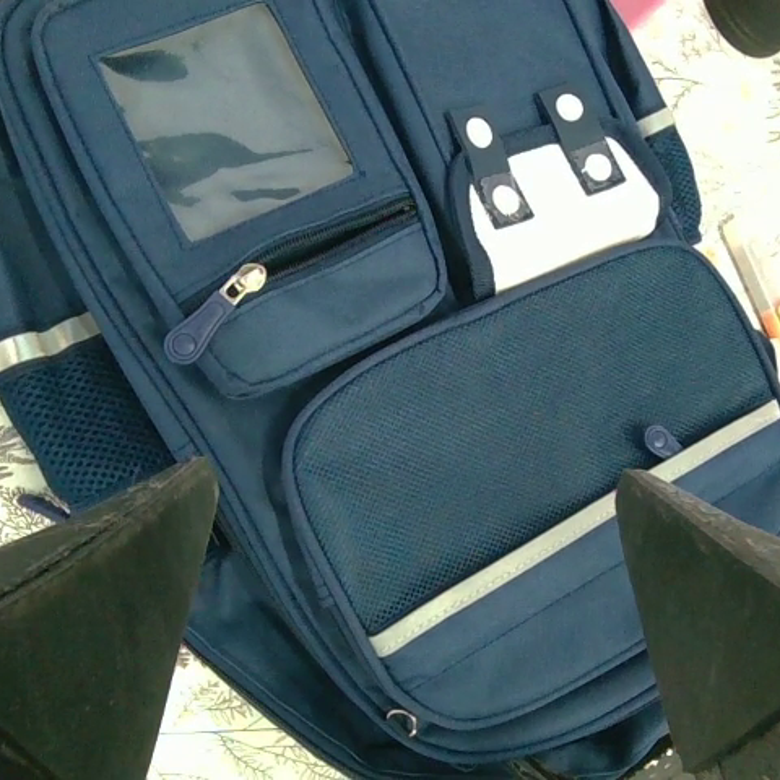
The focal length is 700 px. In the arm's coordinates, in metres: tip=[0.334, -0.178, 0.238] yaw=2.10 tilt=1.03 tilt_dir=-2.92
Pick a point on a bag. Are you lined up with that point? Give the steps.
Bag: pixel (312, 220)
Going straight down, the gripper lands at: (259, 471)
Error right in the image ≈ 0.020 m
Error up in the image ≈ 0.100 m
Image right, in the arm's axes = (cos(yaw), sin(yaw)) = (cos(2.10), sin(2.10)) = (-0.505, 0.863)
Image up, in the arm's axes = (-sin(yaw), cos(yaw)) = (-0.863, -0.505)
Move = error right × image right + error up × image up = 0.020 × (-0.505, 0.863) + 0.100 × (-0.863, -0.505) = (-0.096, -0.033) m
Target = tip + move = (0.334, -0.178) + (-0.096, -0.033) = (0.238, -0.211) m
Distance to move = √((-0.096)² + (-0.033)²) = 0.102 m
Lined up (within 0.02 m)? 0.102 ≥ 0.02, so no
